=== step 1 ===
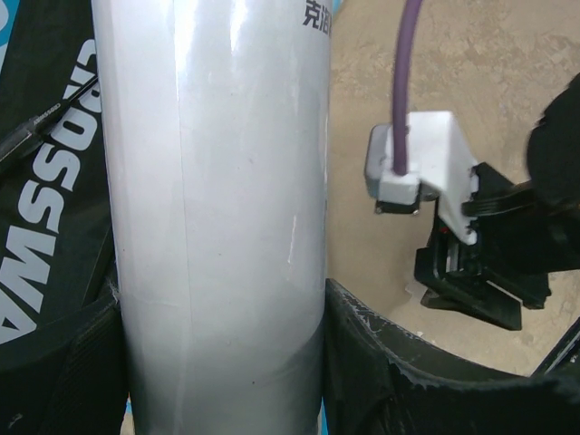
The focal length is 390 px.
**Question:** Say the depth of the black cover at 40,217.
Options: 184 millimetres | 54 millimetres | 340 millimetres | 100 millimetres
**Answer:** 340 millimetres

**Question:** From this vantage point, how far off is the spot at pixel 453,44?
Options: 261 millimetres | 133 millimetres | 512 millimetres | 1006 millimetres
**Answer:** 512 millimetres

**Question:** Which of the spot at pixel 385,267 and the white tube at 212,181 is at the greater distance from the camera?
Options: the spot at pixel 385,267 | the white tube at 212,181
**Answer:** the spot at pixel 385,267

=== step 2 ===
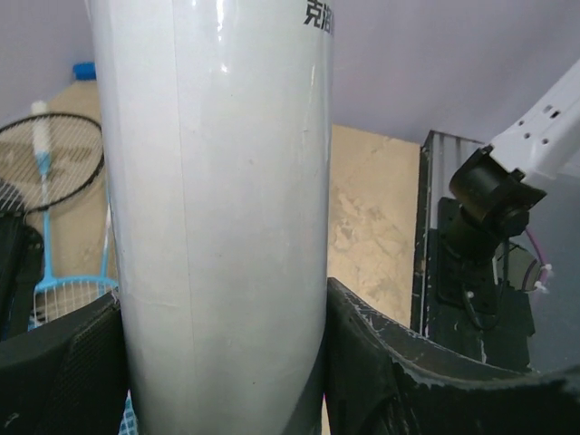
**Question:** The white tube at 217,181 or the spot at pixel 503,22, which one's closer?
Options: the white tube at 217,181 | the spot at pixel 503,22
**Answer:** the white tube at 217,181

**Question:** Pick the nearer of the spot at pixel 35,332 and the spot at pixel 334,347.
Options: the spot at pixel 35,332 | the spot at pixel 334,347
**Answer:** the spot at pixel 35,332

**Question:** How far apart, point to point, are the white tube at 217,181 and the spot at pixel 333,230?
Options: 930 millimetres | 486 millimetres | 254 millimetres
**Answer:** 486 millimetres

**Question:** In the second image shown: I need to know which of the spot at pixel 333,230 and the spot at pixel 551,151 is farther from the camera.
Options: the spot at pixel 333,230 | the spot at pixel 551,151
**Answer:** the spot at pixel 333,230

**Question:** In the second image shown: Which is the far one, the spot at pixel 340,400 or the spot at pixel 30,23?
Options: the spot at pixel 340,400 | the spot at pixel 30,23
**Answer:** the spot at pixel 30,23

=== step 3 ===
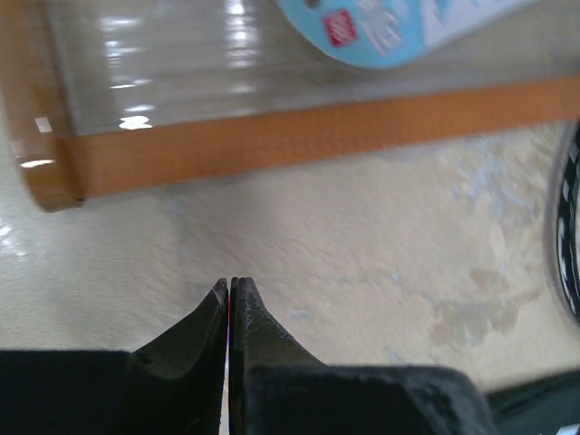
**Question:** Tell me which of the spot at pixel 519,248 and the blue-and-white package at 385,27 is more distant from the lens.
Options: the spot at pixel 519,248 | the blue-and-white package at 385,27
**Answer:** the spot at pixel 519,248

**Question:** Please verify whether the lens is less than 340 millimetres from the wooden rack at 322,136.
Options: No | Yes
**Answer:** Yes

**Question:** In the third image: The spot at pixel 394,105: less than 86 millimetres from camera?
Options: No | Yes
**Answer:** No

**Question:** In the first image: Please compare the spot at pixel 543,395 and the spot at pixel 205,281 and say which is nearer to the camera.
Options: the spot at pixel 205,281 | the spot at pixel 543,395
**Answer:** the spot at pixel 543,395

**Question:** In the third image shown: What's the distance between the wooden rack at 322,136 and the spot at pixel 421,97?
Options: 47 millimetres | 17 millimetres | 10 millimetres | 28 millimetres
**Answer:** 47 millimetres

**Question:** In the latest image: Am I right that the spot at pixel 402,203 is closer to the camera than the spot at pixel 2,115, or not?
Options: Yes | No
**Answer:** No

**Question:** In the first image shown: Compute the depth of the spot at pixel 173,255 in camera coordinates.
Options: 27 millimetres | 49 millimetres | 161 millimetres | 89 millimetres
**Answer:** 89 millimetres

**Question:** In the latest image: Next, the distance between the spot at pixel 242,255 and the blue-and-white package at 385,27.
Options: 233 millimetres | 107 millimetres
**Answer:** 107 millimetres

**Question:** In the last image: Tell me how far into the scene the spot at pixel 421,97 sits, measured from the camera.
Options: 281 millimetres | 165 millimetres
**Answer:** 165 millimetres

